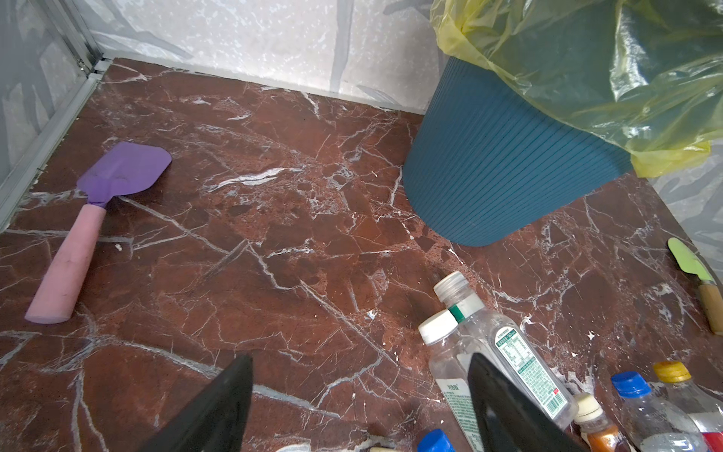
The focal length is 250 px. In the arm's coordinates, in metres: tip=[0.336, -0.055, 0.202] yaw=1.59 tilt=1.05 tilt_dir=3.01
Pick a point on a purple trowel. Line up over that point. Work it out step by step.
Purple trowel: pixel (129, 168)
Spot straight below the gripper: (309, 387)
Gap right in the picture: about -0.225 m
Gap up in the picture: about 0.201 m
Picture right, in the arm's axes = (cos(yaw), sin(yaw)) = (cos(1.59), sin(1.59)) = (-0.019, 1.000)
Picture up, in the arm's axes = (-sin(yaw), cos(yaw)) = (-1.000, -0.019)
Move = gap right * picture right + gap up * picture up = -0.225 * (-0.019, 1.000) + 0.201 * (-1.000, -0.019) = (-0.197, -0.229) m
Goal = tip + move = (0.336, -0.055) + (-0.197, -0.229) = (0.139, -0.284) m
Distance to move = sqrt((-0.197)^2 + (-0.229)^2) = 0.302 m
Lined up already (within 0.02 m)? 0.302 >= 0.02, so no
